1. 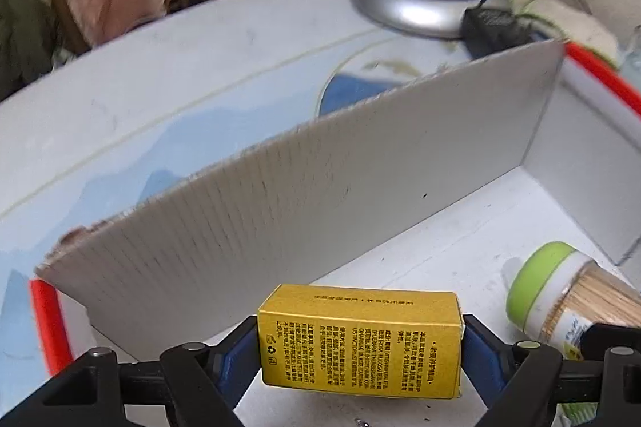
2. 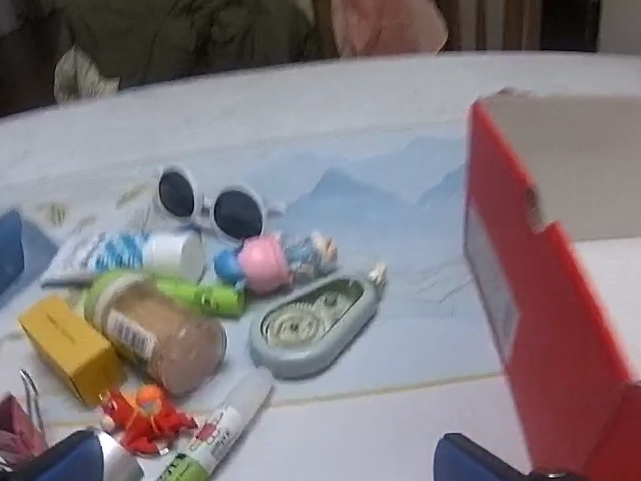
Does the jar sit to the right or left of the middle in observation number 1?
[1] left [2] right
2
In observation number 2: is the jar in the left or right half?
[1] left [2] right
1
